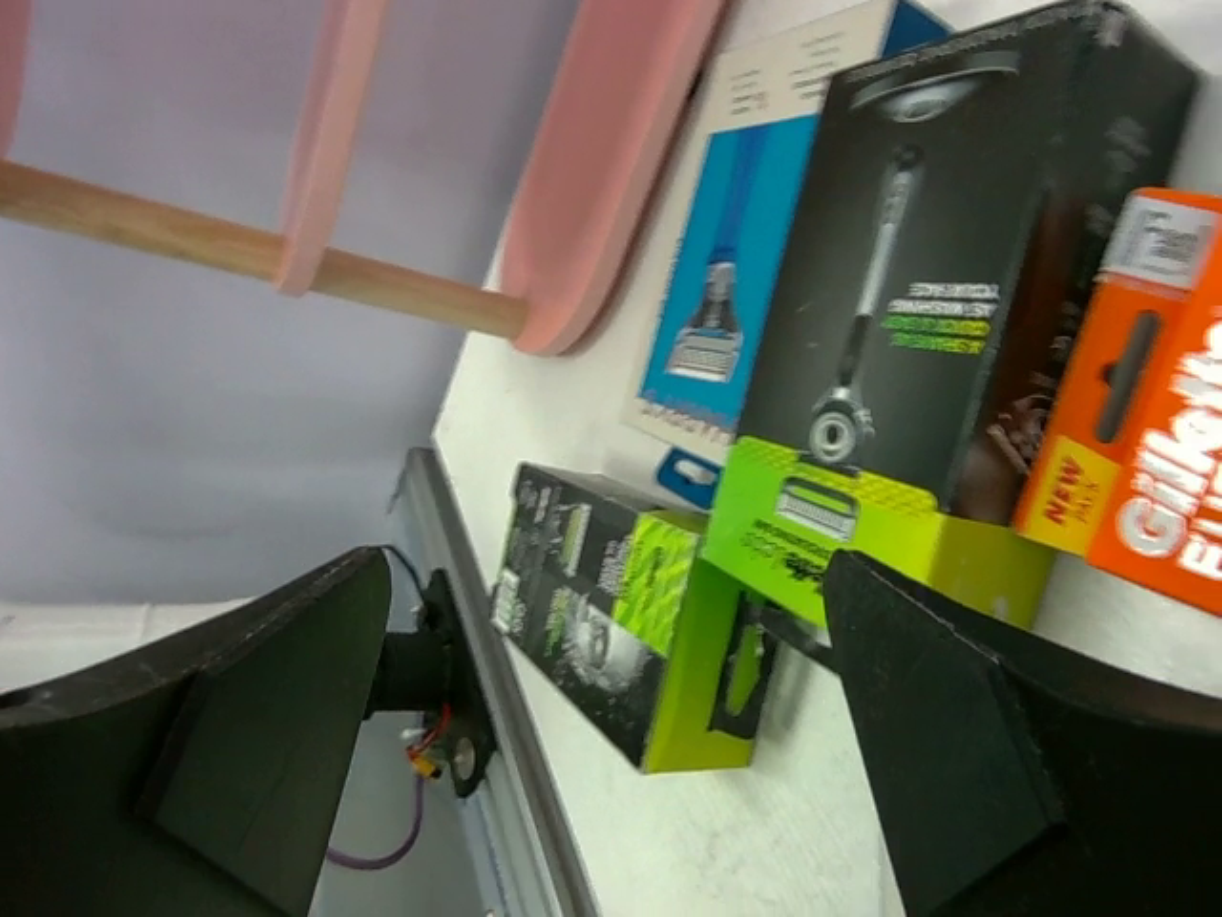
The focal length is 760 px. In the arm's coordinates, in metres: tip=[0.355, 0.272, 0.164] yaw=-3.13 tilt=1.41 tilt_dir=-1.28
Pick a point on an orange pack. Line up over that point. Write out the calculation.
Orange pack: pixel (1121, 491)
Where the gripper would land: (1039, 618)
Error right in the image: about 0.040 m
Error up in the image: about 0.024 m
Image right, in the arm's axes = (cos(yaw), sin(yaw)) = (cos(-3.13), sin(-3.13)) = (-1.000, -0.012)
Image up, in the arm's axes = (-sin(yaw), cos(yaw)) = (0.012, -1.000)
Move = error right * image right + error up * image up = 0.040 * (-1.000, -0.012) + 0.024 * (0.012, -1.000) = (-0.040, -0.024) m
New position = tip + move = (0.355, 0.272) + (-0.040, -0.024) = (0.315, 0.248) m
Length of the move = sqrt((-0.040)^2 + (-0.024)^2) = 0.047 m
Lined up to begin with (within 0.02 m)? 0.047 >= 0.02, so no
